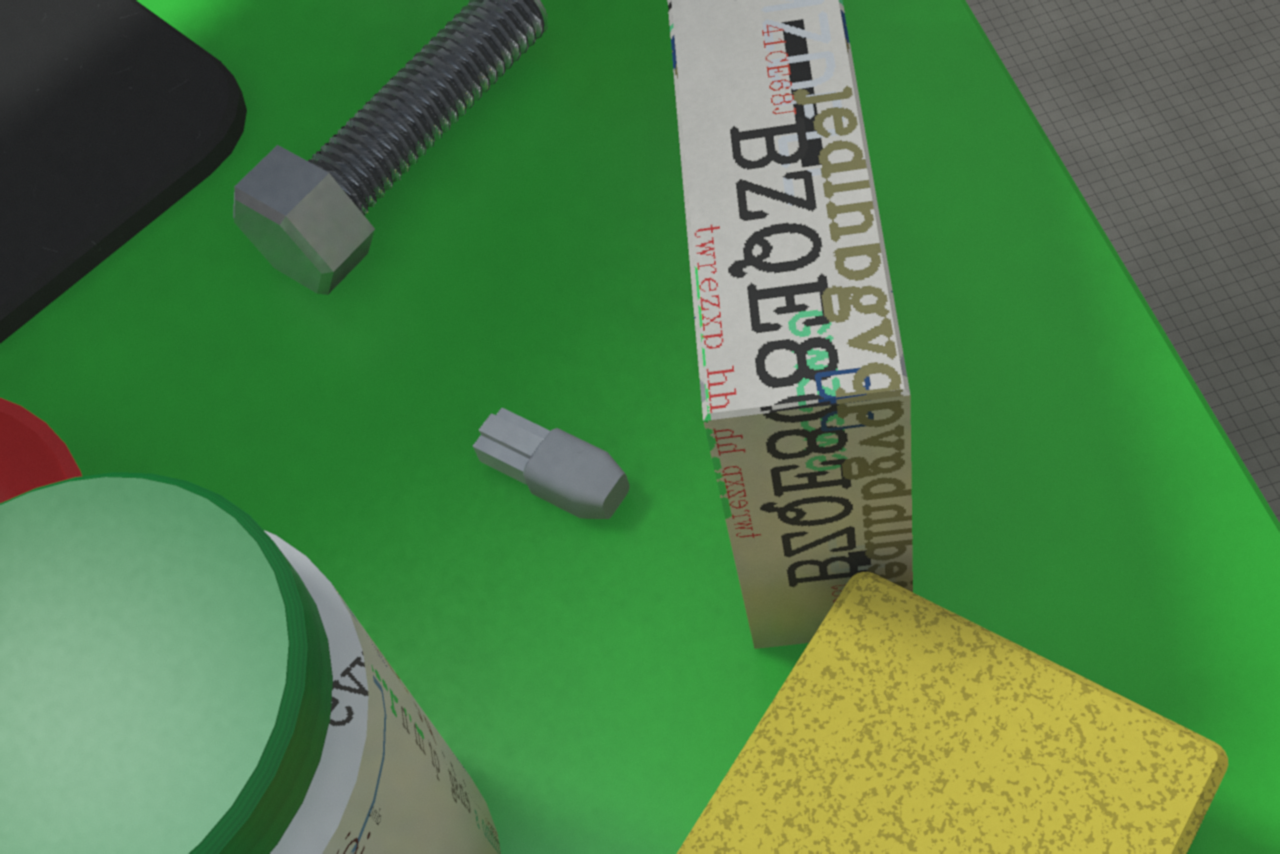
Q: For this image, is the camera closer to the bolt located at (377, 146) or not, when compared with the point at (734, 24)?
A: No.
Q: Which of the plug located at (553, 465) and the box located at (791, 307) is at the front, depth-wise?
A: The box.
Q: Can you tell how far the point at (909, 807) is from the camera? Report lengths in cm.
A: 26.6 cm.
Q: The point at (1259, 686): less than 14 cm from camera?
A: No.
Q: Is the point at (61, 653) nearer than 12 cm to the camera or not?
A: No.
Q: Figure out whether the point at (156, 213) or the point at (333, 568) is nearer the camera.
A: The point at (333, 568).
